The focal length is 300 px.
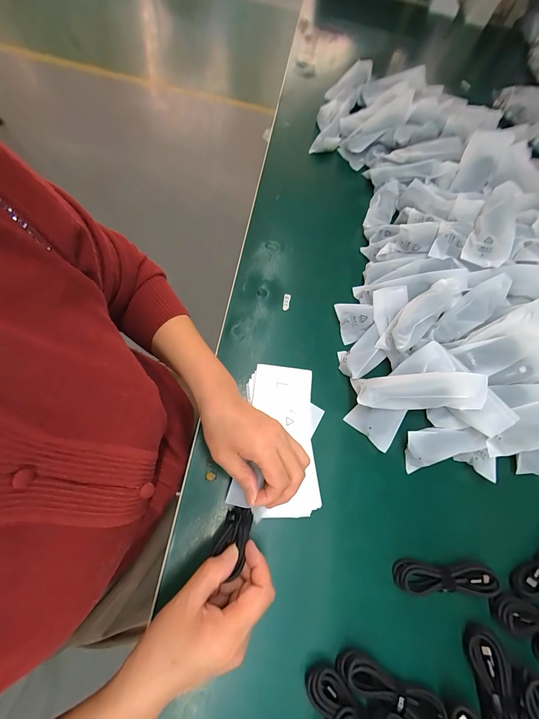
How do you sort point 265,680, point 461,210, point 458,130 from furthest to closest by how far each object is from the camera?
point 458,130 → point 461,210 → point 265,680

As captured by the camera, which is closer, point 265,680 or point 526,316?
point 265,680

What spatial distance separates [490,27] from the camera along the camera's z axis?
1034 mm

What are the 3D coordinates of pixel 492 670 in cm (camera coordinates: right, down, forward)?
(23.0, 32.1, 31.3)

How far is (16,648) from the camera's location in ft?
0.56

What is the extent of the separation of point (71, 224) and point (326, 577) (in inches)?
16.61

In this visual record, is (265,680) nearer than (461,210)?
Yes

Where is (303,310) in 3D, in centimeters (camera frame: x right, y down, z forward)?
(5.2, -7.5, 46.5)

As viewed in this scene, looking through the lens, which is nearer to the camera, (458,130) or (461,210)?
(461,210)

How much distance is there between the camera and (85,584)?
20.4 cm

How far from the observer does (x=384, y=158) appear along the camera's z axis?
57.9 cm

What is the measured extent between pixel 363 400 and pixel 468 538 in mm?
213

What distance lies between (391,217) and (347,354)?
12.01 inches

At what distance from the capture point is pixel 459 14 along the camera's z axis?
1007 millimetres

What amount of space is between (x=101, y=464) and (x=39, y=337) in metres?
0.10

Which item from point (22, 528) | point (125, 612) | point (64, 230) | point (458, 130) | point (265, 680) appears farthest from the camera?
point (458, 130)

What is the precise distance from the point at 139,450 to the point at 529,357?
454mm

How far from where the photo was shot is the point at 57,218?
0.20 meters

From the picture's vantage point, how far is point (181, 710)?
27.8 centimetres

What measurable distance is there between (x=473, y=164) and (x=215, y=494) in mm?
677

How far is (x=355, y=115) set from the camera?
2.096ft

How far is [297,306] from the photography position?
0.47 m

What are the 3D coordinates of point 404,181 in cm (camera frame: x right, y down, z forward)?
(25.2, -33.4, 56.7)
